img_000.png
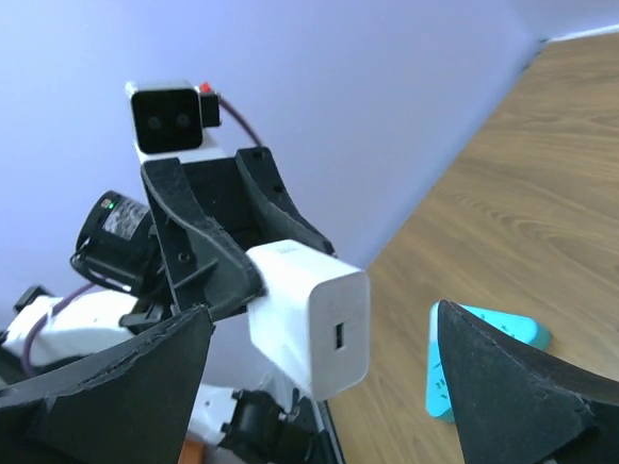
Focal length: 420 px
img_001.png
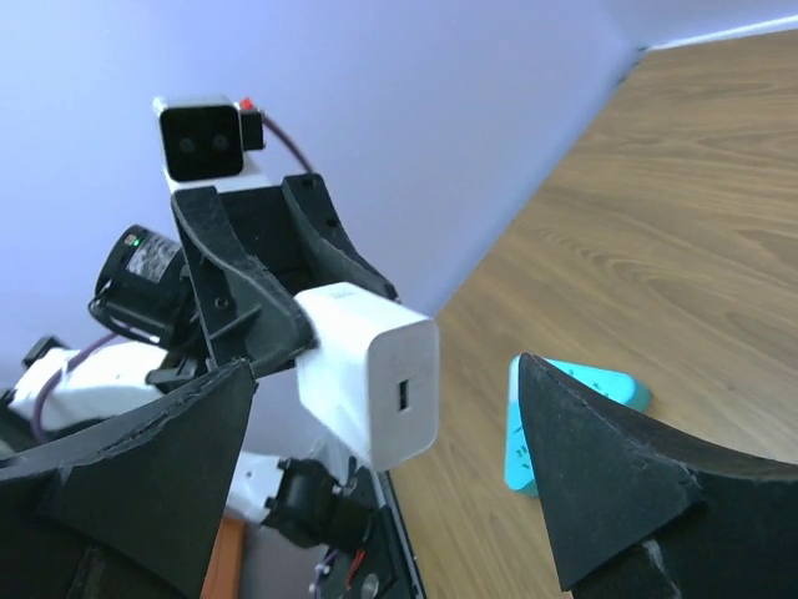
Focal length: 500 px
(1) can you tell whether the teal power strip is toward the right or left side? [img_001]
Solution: right
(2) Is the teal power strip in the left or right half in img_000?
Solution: right
